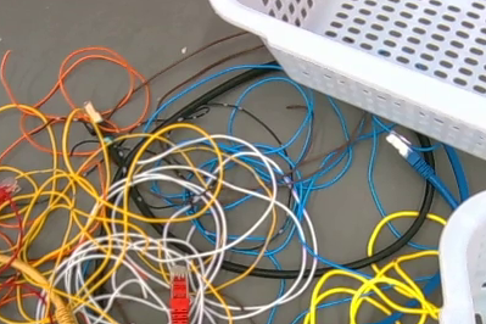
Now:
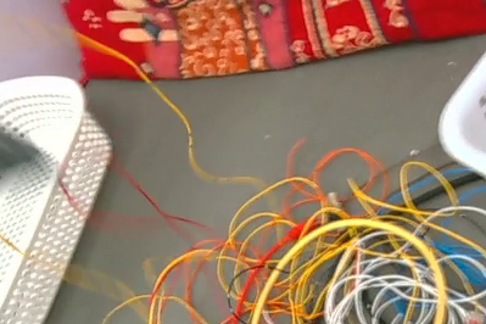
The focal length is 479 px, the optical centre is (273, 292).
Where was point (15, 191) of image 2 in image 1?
out of view
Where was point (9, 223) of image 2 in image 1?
out of view
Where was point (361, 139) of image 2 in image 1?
[121, 40]
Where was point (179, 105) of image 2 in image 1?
out of view
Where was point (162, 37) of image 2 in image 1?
out of view
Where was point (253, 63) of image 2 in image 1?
out of view
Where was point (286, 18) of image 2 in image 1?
out of view
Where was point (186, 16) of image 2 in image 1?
out of view
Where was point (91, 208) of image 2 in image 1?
out of view
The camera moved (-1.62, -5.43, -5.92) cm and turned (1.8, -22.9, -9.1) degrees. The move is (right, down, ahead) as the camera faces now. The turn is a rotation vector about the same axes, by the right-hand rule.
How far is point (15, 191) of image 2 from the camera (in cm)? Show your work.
Match in image 1: out of view, so can't triangulate
Depth by eye ~ 69.0 cm
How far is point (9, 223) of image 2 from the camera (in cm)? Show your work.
Match in image 1: out of view, so can't triangulate
Depth by eye ~ 67.1 cm
